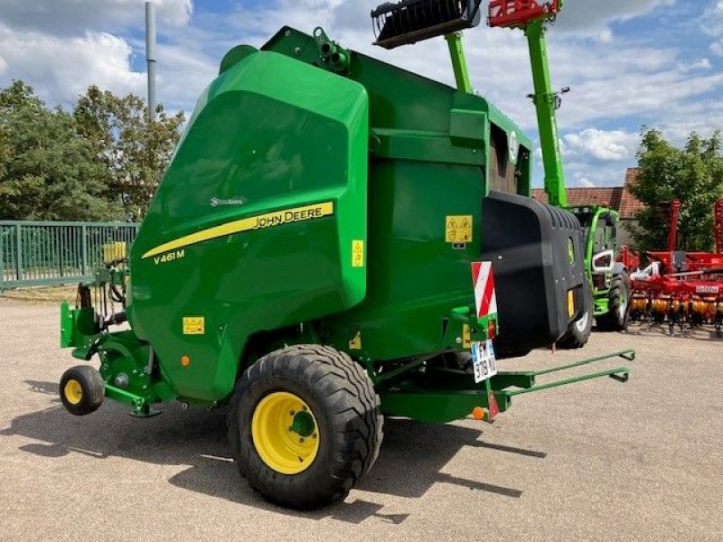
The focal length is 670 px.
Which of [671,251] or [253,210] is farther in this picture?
[671,251]

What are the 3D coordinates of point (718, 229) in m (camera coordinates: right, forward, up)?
(7.83, 14.60, 0.90)

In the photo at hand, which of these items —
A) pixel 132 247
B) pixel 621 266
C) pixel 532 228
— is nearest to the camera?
pixel 532 228

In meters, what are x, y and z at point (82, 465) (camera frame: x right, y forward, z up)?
(-1.89, 4.52, -1.32)

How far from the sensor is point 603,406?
6062mm

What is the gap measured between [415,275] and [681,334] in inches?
327

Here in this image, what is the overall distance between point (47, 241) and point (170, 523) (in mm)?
15662

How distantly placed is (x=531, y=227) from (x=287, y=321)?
5.10 ft

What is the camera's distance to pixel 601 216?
416 inches

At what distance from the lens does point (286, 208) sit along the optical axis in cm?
392

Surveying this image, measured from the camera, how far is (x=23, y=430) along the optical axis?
531 cm

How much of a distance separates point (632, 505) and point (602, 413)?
2.06m

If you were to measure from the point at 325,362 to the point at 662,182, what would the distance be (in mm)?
21719

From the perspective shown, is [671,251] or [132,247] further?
[671,251]

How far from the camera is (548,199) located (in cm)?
1224

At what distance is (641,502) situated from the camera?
3.90 metres

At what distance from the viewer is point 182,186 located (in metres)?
4.29

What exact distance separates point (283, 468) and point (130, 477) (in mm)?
1120

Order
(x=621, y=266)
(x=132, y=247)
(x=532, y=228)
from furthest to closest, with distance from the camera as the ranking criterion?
(x=621, y=266)
(x=132, y=247)
(x=532, y=228)

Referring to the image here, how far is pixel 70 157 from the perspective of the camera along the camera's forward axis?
84.5 ft

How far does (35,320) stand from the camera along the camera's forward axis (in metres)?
12.2

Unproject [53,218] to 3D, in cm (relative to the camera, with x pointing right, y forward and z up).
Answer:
(-1174, 2542, 202)
